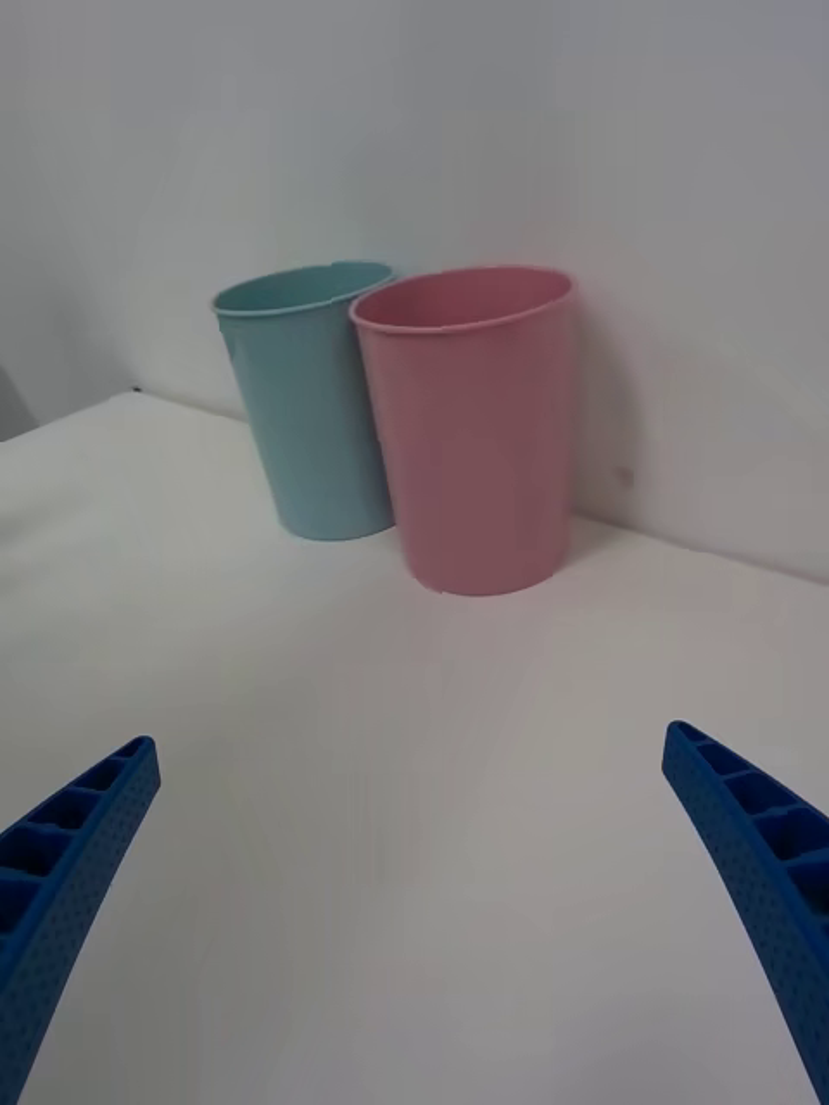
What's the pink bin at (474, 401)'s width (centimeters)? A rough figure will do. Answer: 14 cm
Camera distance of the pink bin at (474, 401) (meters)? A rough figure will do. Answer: 0.45 m
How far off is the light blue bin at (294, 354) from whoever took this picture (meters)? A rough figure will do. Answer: 0.54 m
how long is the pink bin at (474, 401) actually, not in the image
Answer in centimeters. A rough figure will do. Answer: 26 cm
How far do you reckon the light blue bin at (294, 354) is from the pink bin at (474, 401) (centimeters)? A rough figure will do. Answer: 17 cm
